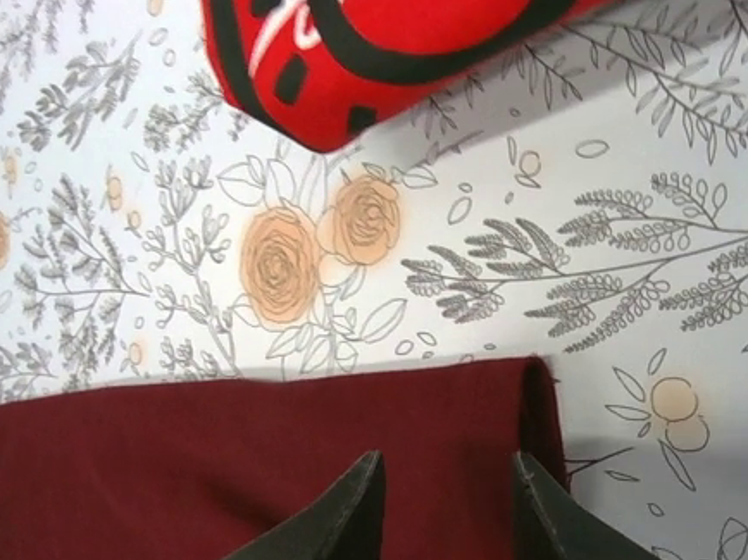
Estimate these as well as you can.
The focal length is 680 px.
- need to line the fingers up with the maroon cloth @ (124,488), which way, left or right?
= left
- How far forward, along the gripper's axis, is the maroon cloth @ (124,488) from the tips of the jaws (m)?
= 0.065
